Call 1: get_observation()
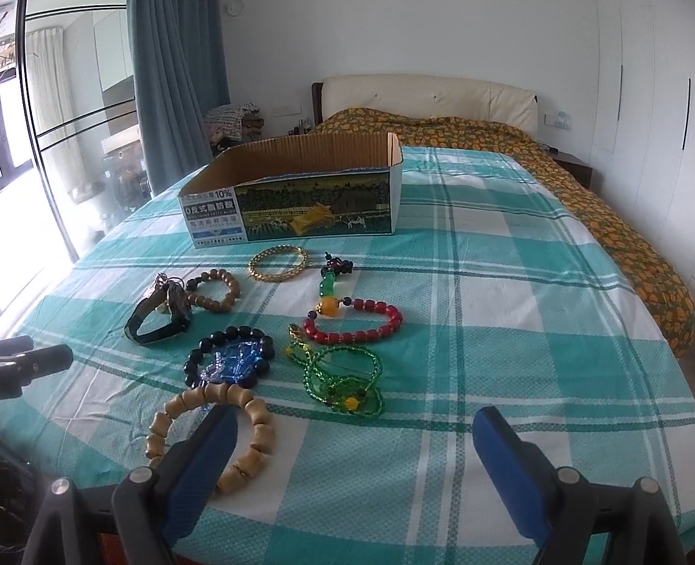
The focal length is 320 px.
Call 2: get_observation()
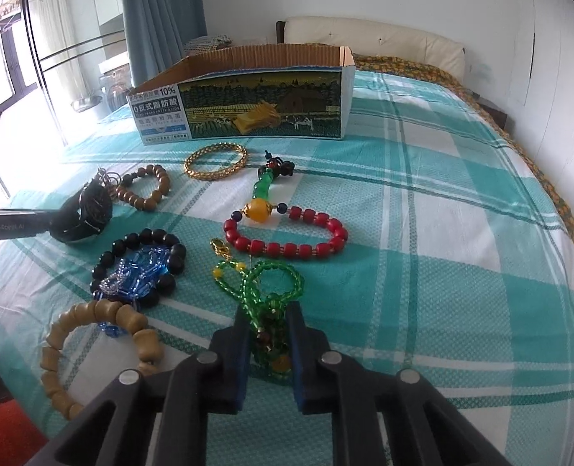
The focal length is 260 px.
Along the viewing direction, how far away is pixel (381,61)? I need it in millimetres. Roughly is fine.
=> 1676 mm
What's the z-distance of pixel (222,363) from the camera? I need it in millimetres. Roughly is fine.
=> 72 mm
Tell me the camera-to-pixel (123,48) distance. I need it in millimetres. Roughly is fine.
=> 1716 mm
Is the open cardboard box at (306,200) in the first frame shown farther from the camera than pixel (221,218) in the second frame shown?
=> Yes
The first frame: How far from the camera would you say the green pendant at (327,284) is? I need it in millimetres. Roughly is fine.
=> 307 mm
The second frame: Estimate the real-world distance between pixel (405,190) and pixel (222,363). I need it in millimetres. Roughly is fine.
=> 202 mm
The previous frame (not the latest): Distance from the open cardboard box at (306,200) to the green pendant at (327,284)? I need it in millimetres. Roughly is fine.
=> 121 mm
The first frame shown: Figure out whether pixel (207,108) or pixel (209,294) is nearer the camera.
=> Pixel (209,294)
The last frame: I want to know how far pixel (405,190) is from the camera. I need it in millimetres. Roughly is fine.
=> 209 mm
